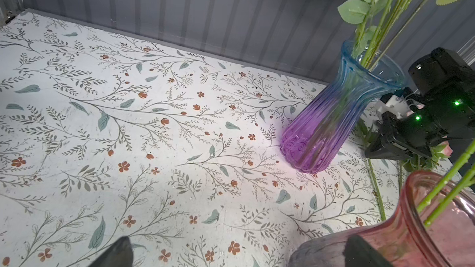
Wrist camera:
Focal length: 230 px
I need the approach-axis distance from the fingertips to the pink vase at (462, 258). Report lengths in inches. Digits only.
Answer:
2.3
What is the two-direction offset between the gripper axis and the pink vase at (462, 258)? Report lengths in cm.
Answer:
19.1 right, then 9.6 down
